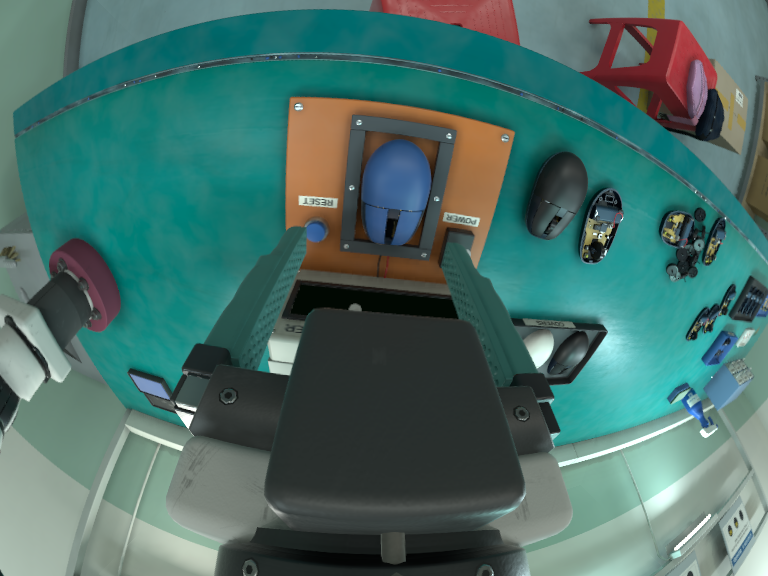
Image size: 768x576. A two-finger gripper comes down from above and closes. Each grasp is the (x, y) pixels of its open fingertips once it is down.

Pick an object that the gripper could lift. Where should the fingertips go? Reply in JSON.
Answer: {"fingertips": [[665, 250], [680, 202]]}

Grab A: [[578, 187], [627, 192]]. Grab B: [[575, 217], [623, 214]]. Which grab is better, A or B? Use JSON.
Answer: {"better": "B", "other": "slips"}

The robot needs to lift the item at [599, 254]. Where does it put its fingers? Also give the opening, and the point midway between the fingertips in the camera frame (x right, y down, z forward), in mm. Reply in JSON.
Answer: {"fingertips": [[576, 222], [620, 229]], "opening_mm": 85, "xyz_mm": [278, -80, 298]}

